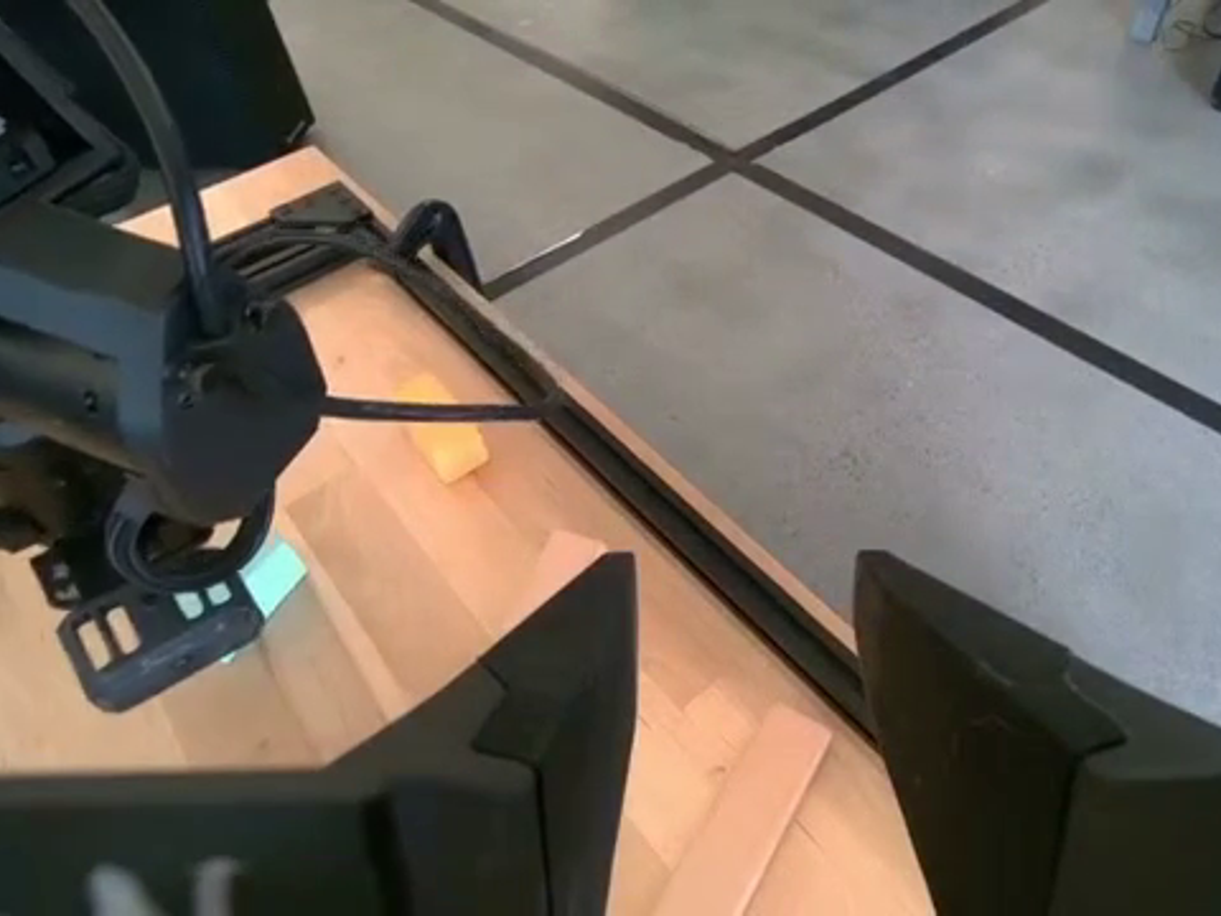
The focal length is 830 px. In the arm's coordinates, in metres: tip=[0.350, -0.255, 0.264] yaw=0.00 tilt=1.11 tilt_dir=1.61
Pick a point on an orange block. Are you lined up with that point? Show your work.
Orange block: pixel (459, 454)
Where the gripper would land if lowered straight down: below the image
Gap right in the image ≈ -0.162 m
Gap up in the image ≈ 0.278 m
Image right, in the arm's axes = (cos(yaw), sin(yaw)) = (cos(0.00), sin(0.00)) = (1.000, 0.000)
Image up, in the arm's axes = (-sin(yaw), cos(yaw)) = (0.000, 1.000)
Move = gap right × image right + gap up × image up = -0.162 × (1.000, 0.000) + 0.278 × (0.000, 1.000) = (-0.162, 0.278) m
Target = tip + move = (0.350, -0.255) + (-0.162, 0.278) = (0.188, 0.023) m
Distance to move = √((-0.162)² + 0.278²) = 0.322 m
Lined up (within 0.02 m)? 0.322 ≥ 0.02, so no
